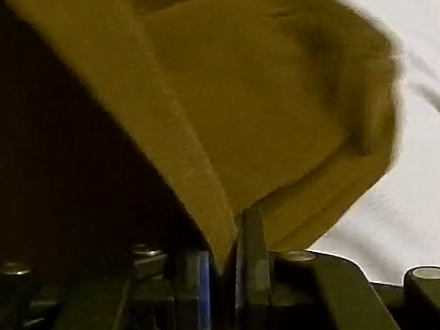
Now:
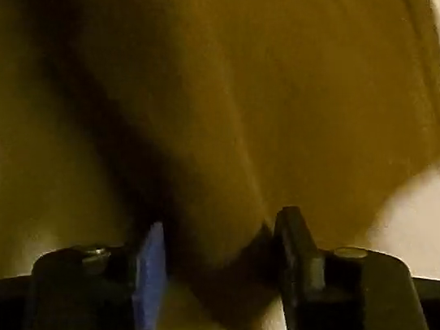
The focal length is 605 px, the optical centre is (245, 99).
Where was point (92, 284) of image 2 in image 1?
on the gripper
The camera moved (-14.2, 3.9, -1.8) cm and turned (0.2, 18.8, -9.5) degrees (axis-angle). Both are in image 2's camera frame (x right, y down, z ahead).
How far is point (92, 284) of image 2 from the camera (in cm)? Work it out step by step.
In image 1: it moves with the camera, so can't triangulate
Estimated depth ≈ 8.9 cm
